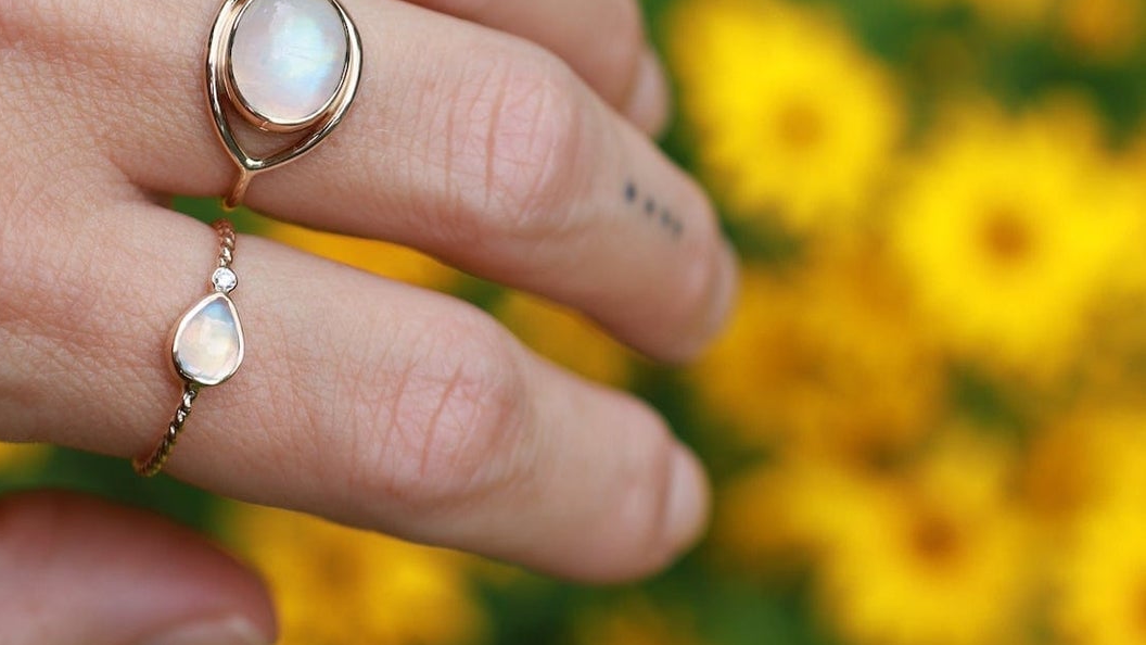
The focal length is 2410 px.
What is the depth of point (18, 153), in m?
0.167
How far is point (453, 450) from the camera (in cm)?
17.5
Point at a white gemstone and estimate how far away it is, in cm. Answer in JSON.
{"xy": [287, 53], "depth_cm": 16.9}
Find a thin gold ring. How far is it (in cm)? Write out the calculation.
Position in the image: (202, 345)
Edges: (158, 473), (230, 223)
Span in pixels = sqrt((230 - 158)^2 + (473 - 223)^2) = 260 px
Physical span ≈ 1.8 cm
Depth = focal length * physical span / span in pixels = 2410 * 1.8 / 260 = 16.7 cm
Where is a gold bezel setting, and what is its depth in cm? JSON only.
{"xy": [236, 103], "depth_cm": 17.0}
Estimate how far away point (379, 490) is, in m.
0.175
